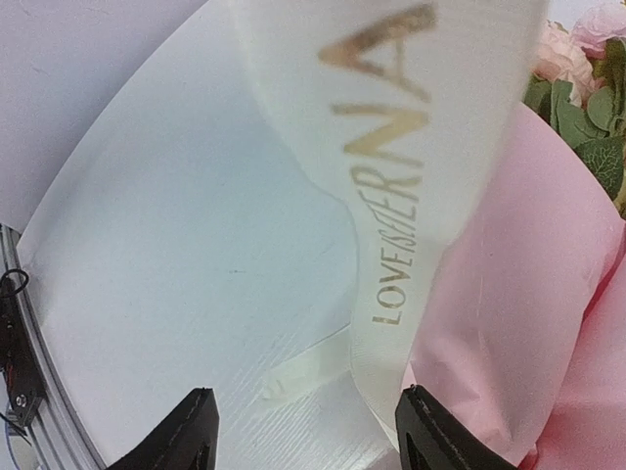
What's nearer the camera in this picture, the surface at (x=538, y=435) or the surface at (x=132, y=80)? the surface at (x=538, y=435)
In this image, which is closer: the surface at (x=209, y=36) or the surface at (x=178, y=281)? the surface at (x=178, y=281)
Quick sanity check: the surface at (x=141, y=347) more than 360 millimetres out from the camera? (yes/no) no
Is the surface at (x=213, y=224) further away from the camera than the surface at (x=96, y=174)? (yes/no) no
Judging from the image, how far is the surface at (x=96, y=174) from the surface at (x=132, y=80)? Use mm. approx. 154 millimetres
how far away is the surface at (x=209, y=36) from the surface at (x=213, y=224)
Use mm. approx. 269 millimetres
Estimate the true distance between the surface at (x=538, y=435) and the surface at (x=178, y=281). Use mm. approx. 239 millimetres
